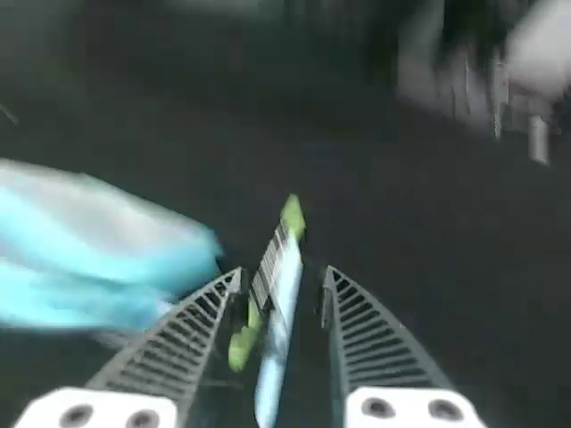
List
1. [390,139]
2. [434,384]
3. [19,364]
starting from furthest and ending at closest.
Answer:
[390,139] > [19,364] > [434,384]

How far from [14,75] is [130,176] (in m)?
0.15

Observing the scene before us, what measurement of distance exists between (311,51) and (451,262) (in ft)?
0.77

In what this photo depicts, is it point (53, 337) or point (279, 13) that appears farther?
point (279, 13)

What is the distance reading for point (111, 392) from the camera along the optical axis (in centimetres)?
7.7

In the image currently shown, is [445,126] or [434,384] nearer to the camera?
[434,384]

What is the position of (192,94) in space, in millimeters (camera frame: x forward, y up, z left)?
(364, 101, 79)

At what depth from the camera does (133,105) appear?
354 millimetres

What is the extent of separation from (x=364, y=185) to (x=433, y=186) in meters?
0.06

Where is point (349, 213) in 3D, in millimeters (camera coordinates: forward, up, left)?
(334, -5, -57)

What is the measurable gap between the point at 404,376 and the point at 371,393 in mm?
11

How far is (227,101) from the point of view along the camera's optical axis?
365 mm

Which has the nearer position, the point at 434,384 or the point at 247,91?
the point at 434,384

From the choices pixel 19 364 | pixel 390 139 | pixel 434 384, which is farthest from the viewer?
pixel 390 139

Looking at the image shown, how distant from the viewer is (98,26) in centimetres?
38.6

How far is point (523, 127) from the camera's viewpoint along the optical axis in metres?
0.38

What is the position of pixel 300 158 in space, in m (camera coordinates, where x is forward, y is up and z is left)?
(0.350, 0.043, -0.017)

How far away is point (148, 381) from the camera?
82mm

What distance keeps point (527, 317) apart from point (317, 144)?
216mm

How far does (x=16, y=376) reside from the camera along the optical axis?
26.2 cm

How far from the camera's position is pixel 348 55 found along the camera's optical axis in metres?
0.40

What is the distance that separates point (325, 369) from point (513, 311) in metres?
0.15

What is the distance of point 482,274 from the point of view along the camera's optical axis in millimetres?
325
